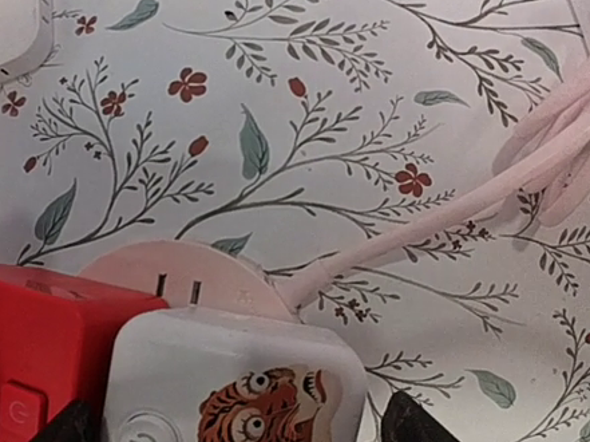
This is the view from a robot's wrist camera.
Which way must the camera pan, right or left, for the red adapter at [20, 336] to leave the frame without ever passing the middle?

Right

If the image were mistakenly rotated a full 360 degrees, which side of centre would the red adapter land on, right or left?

Left

